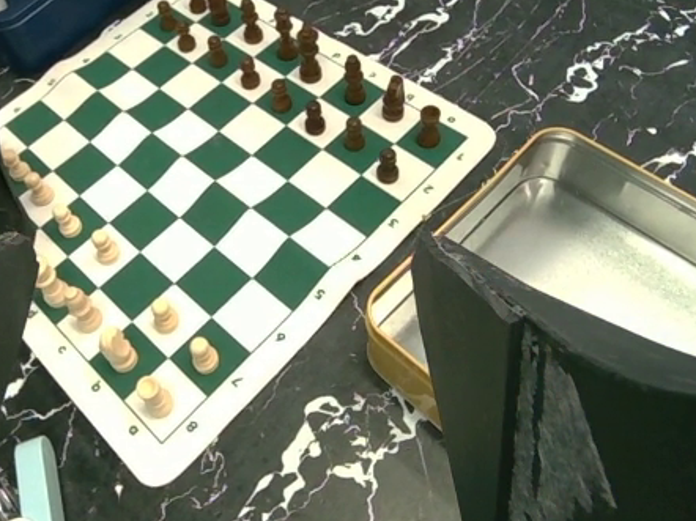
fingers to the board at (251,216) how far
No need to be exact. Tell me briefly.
33 cm from the fingertips.
